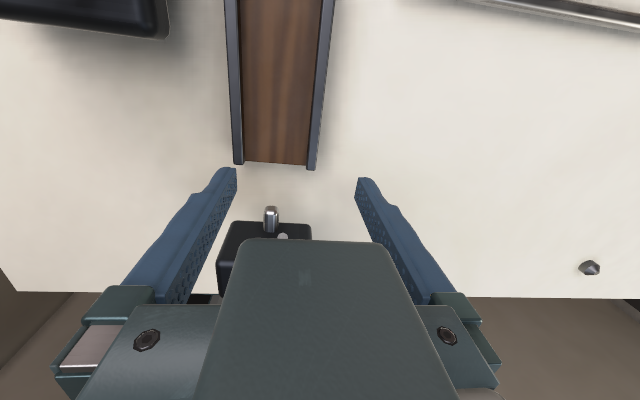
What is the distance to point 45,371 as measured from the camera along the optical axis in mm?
950

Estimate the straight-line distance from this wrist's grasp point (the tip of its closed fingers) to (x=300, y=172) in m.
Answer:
0.110

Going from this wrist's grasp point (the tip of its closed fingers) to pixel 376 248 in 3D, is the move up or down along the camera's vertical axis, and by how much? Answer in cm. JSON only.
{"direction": "down", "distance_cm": 2.1}

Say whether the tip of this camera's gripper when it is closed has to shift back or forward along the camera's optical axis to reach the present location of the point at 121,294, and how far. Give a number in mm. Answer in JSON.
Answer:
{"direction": "back", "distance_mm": 101}

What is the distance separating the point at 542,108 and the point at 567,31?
6.9 cm

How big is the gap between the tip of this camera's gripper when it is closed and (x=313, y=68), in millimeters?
110

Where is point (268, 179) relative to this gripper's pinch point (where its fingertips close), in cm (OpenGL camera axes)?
(-4.3, 1.2, -10.9)

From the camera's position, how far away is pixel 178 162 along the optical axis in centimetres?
25.9

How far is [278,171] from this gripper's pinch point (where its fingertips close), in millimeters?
112

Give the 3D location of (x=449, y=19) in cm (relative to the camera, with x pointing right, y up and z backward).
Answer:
(11.4, 15.9, -21.5)

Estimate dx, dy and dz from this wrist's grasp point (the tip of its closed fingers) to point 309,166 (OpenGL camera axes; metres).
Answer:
(0.005, 0.022, -0.073)

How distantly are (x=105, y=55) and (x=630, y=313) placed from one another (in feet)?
8.778

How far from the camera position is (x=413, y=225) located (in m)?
0.327

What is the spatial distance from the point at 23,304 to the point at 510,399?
6.865 ft

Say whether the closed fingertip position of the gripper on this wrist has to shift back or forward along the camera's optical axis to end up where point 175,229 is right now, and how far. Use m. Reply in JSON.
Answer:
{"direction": "back", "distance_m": 0.070}

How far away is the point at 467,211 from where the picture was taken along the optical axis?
1.058 ft

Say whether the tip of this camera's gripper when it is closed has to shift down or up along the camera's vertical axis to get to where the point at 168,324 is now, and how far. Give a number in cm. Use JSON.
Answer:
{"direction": "down", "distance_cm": 3.9}

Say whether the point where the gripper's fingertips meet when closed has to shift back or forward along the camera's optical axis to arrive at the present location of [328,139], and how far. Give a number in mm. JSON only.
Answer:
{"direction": "forward", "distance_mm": 92}

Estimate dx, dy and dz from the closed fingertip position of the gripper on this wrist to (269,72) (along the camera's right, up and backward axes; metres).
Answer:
(-0.028, 0.097, -0.041)

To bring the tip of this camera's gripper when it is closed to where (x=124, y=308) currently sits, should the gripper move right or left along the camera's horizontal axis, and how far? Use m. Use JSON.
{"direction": "left", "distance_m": 0.036}
